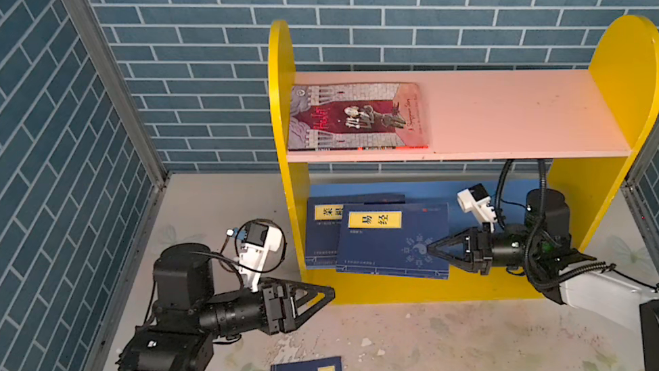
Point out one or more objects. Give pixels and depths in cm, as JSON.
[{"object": "Hamlet picture book", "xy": [339, 116], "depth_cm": 73.8}]
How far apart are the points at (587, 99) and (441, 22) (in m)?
0.348
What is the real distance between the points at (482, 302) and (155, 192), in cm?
86.5
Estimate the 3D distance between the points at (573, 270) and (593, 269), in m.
0.033
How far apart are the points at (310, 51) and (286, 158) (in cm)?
42.4
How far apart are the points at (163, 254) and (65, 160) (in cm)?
48.1
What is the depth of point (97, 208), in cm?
101.8
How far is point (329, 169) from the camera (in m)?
1.293
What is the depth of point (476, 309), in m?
1.003
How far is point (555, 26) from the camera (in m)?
0.987
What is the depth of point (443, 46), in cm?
102.2
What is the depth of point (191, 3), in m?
0.956
